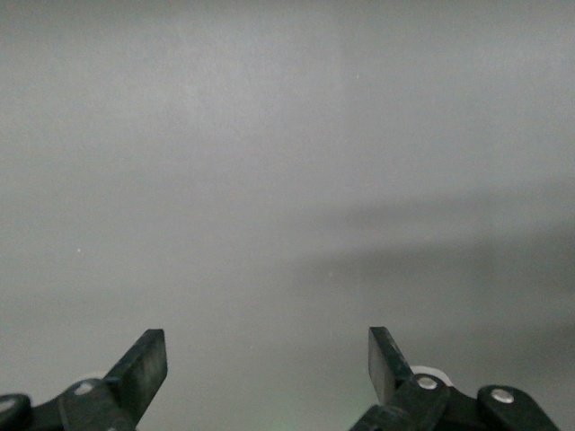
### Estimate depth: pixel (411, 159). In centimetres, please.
roughly 50.0 centimetres

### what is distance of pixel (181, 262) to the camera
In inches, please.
roughly 21.6 inches

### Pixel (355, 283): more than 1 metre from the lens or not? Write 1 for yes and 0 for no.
0

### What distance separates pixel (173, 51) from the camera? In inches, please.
roughly 18.7 inches

